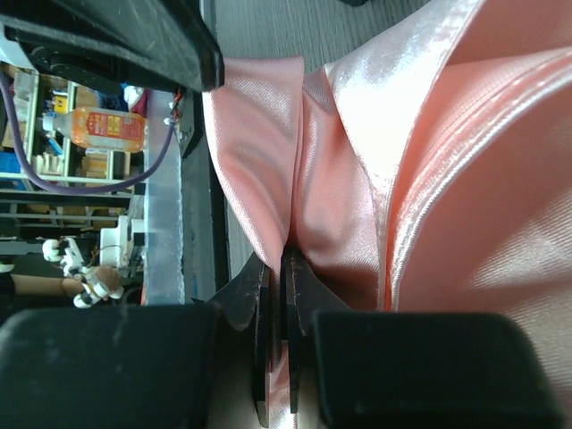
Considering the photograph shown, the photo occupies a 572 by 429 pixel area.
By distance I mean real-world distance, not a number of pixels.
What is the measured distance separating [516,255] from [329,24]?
119mm

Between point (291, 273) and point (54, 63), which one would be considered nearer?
point (291, 273)

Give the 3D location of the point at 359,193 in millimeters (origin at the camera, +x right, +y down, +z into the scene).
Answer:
(24, -7, 116)

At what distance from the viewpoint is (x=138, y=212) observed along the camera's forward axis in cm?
84.0

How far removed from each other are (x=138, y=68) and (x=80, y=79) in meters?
0.054

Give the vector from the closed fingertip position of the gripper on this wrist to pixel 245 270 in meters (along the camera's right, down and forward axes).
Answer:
(-0.011, 0.000, -0.037)

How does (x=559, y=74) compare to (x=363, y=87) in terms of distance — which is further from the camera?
(x=363, y=87)

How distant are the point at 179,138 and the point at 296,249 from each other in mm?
335

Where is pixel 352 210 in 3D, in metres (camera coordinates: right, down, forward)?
(0.022, -0.001, 0.118)

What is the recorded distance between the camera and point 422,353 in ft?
0.103

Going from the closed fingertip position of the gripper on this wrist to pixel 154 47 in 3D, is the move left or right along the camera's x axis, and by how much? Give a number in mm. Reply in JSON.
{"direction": "left", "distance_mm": 32}

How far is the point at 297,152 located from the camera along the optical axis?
12.1 centimetres

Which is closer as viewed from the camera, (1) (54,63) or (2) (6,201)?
(1) (54,63)

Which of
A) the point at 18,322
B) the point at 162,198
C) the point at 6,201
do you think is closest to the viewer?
the point at 18,322

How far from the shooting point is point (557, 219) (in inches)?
2.79

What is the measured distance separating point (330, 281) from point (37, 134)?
3774mm

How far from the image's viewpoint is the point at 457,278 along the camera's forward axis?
0.088 metres

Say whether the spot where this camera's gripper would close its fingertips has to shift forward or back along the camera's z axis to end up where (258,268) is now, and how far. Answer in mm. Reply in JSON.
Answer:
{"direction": "back", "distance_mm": 35}

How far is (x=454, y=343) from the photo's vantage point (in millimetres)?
32

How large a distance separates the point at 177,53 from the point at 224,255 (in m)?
0.220

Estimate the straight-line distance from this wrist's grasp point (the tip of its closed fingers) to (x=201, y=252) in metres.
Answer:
0.193

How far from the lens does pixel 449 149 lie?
0.278 ft

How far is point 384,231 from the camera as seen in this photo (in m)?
0.103

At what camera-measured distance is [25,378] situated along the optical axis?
3.0 centimetres

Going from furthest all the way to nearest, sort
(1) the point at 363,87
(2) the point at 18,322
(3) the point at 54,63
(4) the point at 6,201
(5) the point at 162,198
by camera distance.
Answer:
1. (4) the point at 6,201
2. (5) the point at 162,198
3. (3) the point at 54,63
4. (1) the point at 363,87
5. (2) the point at 18,322

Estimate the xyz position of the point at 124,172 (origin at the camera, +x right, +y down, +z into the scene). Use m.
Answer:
(-1.542, -0.390, 3.300)

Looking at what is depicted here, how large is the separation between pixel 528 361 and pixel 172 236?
464mm
